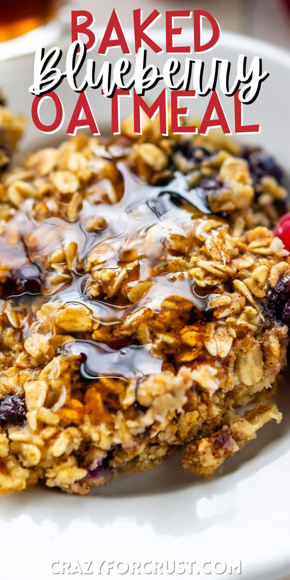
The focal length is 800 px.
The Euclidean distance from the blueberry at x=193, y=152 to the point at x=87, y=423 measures 11cm.
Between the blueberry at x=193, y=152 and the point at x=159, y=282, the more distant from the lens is the blueberry at x=193, y=152.
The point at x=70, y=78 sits 30cm from the camera.
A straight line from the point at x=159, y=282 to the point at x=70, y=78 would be 10cm long.
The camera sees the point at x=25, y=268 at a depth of 25cm.
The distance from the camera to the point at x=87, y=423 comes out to 22cm.
